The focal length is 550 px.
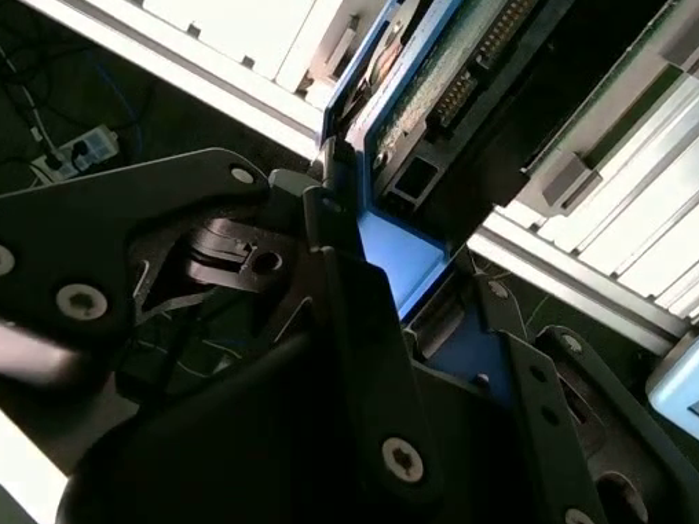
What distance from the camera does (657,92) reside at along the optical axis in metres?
0.336

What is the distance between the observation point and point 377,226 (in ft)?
0.427

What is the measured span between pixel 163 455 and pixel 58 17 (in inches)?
14.62

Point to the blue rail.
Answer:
(392, 262)

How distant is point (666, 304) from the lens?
0.443 metres

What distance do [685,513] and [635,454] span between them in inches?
0.53

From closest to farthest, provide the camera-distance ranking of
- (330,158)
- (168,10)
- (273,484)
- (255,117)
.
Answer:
(273,484) < (330,158) < (168,10) < (255,117)

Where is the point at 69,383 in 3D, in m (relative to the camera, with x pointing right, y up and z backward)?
(-0.035, -0.015, -0.067)

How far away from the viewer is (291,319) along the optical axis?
98mm

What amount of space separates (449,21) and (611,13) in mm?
47

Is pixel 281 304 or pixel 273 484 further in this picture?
pixel 281 304

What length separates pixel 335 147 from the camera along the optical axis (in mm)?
154

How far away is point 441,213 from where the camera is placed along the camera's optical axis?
0.132m

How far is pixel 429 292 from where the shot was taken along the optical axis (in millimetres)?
137

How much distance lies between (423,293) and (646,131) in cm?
30.7

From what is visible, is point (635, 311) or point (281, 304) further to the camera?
point (635, 311)

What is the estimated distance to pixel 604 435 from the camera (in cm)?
10.5

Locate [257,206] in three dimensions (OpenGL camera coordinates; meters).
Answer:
(-0.019, 0.011, -0.110)
